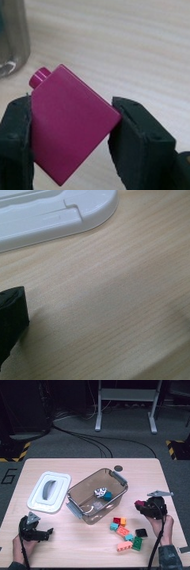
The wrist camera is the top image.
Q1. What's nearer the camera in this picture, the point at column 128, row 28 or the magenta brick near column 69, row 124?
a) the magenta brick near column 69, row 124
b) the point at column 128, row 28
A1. a)

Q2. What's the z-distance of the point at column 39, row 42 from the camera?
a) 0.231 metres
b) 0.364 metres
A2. a)

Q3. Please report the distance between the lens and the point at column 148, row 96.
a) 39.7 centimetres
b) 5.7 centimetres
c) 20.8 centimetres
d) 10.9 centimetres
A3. c)

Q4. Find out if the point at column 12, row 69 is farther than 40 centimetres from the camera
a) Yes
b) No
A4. b)

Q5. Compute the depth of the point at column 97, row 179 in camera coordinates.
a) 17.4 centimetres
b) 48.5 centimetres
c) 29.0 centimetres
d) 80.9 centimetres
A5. a)

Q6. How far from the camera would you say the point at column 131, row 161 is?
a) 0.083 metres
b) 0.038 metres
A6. a)

